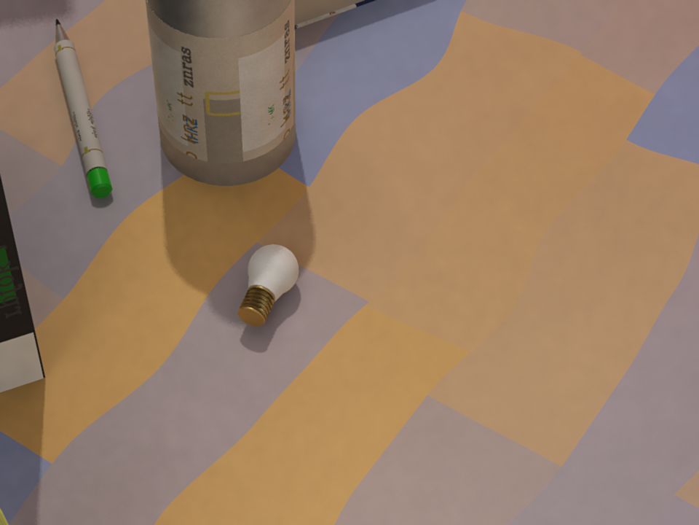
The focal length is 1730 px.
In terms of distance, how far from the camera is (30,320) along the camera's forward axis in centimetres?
64.7

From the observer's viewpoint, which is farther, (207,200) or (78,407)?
(207,200)

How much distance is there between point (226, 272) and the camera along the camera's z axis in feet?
2.34

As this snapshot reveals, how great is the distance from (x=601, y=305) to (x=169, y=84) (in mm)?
197

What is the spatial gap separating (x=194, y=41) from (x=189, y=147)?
0.215 feet

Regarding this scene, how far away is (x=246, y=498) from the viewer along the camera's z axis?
649mm

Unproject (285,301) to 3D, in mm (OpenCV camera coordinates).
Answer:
(-26, 16, 704)

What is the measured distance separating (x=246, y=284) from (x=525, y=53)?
0.18 m

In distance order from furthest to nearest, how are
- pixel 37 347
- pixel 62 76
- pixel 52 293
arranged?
pixel 62 76
pixel 52 293
pixel 37 347

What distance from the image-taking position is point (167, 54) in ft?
2.25

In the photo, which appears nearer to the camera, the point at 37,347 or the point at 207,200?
the point at 37,347

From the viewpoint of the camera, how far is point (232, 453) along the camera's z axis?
2.166 feet

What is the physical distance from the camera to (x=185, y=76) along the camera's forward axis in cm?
69.0

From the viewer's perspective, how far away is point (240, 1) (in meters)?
0.66

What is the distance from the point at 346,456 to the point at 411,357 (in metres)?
0.05

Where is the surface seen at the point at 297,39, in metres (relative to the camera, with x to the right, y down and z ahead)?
(-0.024, -0.102, 0.793)

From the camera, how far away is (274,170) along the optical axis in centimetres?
74.5

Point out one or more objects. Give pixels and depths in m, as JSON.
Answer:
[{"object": "pen", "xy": [81, 115], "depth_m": 0.750}]
